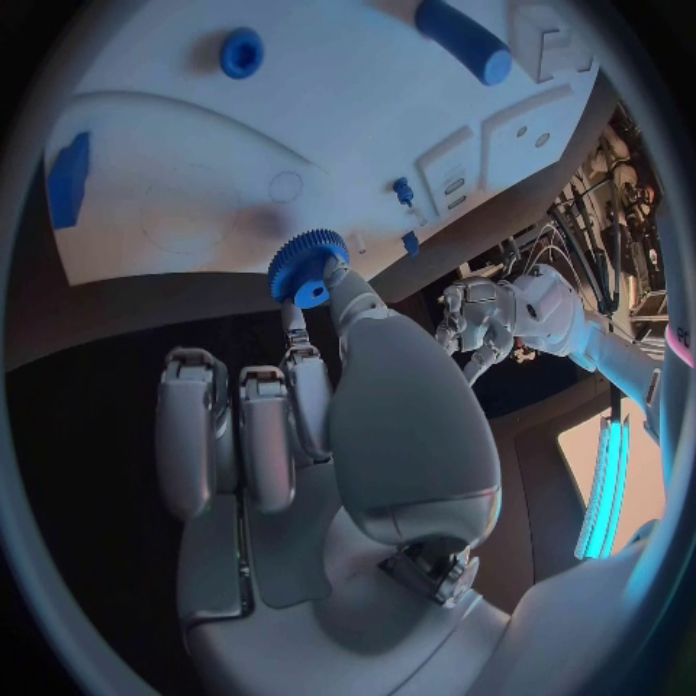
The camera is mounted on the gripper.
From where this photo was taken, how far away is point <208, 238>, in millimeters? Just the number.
111
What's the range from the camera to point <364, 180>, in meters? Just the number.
0.128
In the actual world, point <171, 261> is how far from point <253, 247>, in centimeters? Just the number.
6.7
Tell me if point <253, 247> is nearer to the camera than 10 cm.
no
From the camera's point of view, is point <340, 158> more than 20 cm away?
no
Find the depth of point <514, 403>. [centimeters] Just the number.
224.2
